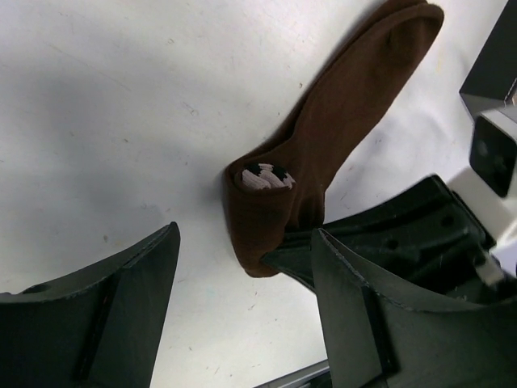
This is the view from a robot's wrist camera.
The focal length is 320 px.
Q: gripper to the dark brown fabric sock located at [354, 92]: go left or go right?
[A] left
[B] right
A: [B]
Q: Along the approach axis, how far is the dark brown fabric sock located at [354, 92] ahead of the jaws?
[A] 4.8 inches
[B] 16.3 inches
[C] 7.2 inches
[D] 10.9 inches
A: [A]
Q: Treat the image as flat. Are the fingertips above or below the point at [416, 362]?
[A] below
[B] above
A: [B]
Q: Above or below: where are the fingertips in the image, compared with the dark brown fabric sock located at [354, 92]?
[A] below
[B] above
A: [A]
